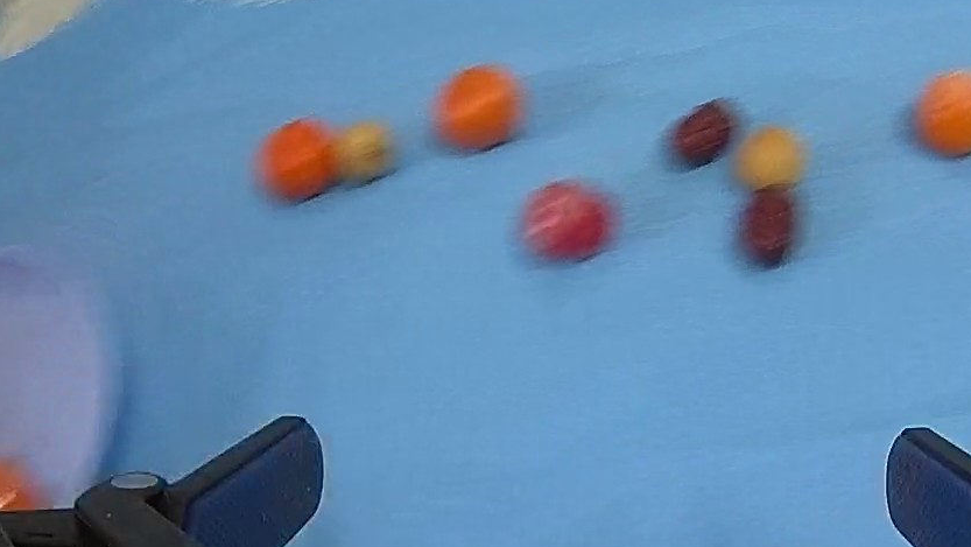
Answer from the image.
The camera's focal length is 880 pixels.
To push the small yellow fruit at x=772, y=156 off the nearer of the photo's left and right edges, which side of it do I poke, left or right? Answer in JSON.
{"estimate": "left"}
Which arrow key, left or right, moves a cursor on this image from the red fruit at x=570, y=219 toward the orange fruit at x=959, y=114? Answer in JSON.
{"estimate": "right"}
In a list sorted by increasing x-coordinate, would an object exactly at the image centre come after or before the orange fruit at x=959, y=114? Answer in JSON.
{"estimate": "before"}
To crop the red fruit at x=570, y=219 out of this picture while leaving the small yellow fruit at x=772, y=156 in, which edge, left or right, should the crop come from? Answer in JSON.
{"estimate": "left"}
